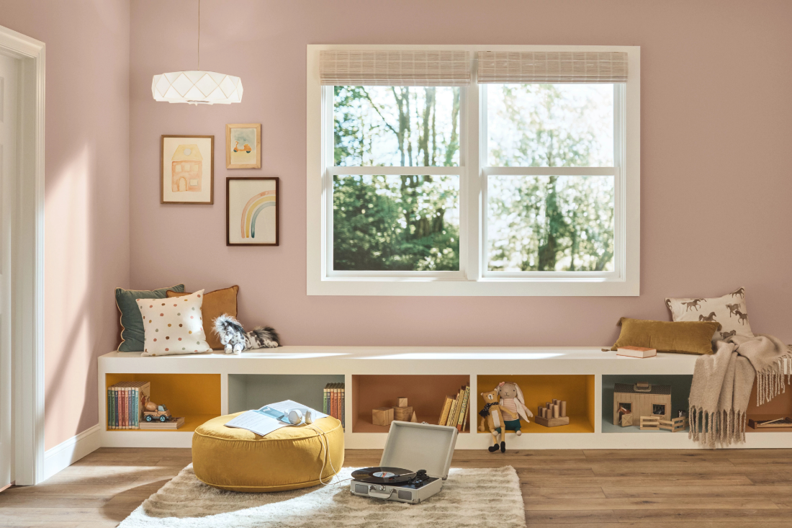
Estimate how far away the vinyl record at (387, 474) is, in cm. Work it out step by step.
Endpoints: (351, 475), (415, 475)
Physical span ~ 28.7 cm
Span in the image = 415 - 351 = 64 px
Focal length ~ 630 px
Depth = focal length * physical span / span in the image = 630 * 28.7 / 64 = 282.5 cm
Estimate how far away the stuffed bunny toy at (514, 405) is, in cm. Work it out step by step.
Endpoints: (506, 381), (520, 435)
Physical span ~ 32.2 cm
Span in the image = sqrt((520 - 506)**2 + (435 - 381)**2) = 56 px
Depth = focal length * physical span / span in the image = 630 * 32.2 / 56 = 362.2 cm
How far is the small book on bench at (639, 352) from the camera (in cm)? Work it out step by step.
Endpoints: (617, 349), (656, 354)
Physical span ~ 22.6 cm
Span in the image = sqrt((656 - 617)**2 + (354 - 349)**2) = 39 px
Depth = focal length * physical span / span in the image = 630 * 22.6 / 39 = 365.1 cm
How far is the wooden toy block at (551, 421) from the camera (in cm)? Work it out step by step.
Endpoints: (534, 420), (569, 421)
Physical span ~ 20.6 cm
Span in the image = sqrt((569 - 534)**2 + (421 - 420)**2) = 35 px
Depth = focal length * physical span / span in the image = 630 * 20.6 / 35 = 370.8 cm
